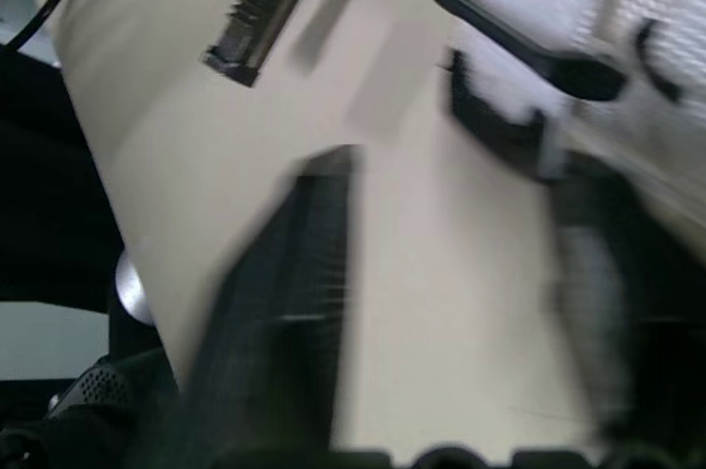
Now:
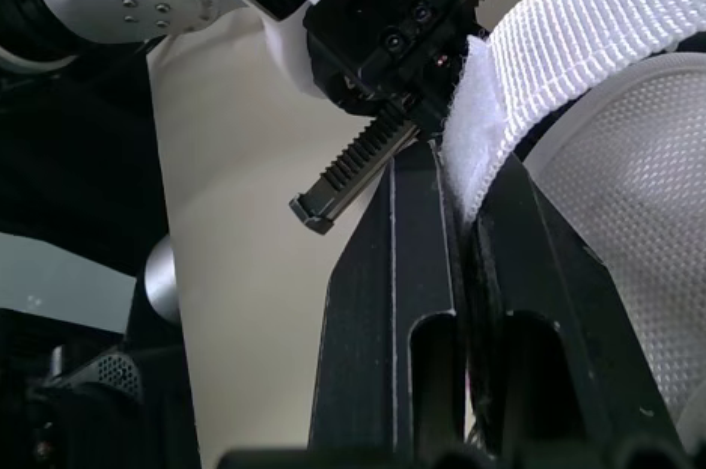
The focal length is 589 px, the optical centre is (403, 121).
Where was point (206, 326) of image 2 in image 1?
[171, 275]
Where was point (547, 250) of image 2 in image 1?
on the gripper
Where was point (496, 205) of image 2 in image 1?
on the gripper
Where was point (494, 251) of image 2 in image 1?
on the gripper
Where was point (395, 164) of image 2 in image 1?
on the gripper
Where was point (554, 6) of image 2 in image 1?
out of view
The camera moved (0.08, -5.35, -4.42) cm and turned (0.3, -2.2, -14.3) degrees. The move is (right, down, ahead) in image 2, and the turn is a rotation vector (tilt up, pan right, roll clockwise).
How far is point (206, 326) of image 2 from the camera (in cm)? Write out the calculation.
Match in image 1: (171, 275)
Lens distortion: small
Without the rotation = (171, 275) rotated by (-0.3, 2.2, 14.3) degrees = (166, 217)
Disparity in y = 217 - 326 = -109 px
Pixels from centre = 217 - 121 = 96 px
Depth = (focal length * move down - pixels from centre * move ahead) / disparity = (589 * (-5.35) - 96 * (-4.42)) / (-109) = (-3151.15 - (-424.32)) / (-109) = -2726.83 / (-109) = 25.0 cm
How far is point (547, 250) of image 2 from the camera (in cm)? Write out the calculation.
Match in image 1: it moves with the camera, so can't triangulate
Estimated depth ≈ 6.7 cm
